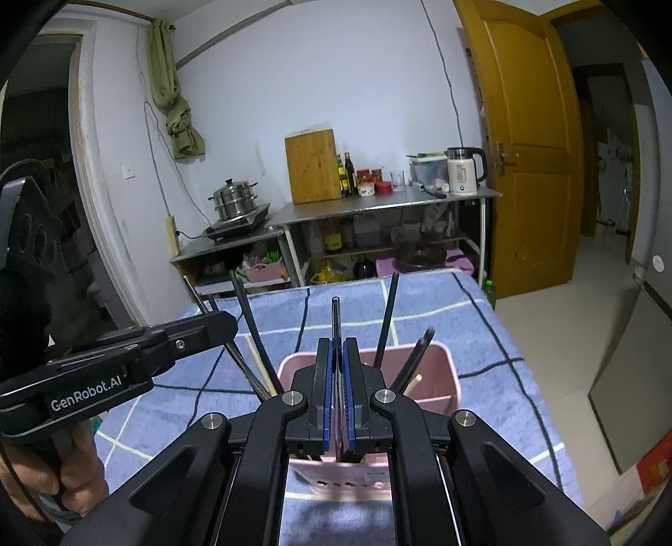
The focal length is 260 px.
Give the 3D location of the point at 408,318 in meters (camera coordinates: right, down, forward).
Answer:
(0.135, 0.065, 0.455)

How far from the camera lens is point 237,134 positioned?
140.6 centimetres

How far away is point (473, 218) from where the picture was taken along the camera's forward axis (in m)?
1.334

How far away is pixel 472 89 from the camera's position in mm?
1129

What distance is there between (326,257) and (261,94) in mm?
1160

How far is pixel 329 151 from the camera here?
4.554ft

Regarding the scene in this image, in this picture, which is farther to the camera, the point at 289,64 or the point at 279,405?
the point at 289,64

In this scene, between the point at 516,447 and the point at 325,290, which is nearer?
the point at 516,447

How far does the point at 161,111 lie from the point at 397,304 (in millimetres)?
1836

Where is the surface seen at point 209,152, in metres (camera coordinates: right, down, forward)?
(-0.851, -0.893, 1.457)

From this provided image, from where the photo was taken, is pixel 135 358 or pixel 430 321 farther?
pixel 430 321

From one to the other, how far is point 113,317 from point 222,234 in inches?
55.49

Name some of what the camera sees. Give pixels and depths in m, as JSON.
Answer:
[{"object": "pink utensil holder", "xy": [436, 369], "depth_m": 0.210}]

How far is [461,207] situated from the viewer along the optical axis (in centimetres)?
145.1

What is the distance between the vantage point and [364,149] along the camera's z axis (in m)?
1.422

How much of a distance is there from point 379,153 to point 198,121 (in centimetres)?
125.6

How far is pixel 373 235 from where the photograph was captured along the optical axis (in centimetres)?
153.8

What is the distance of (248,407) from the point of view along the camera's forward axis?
1.125ft
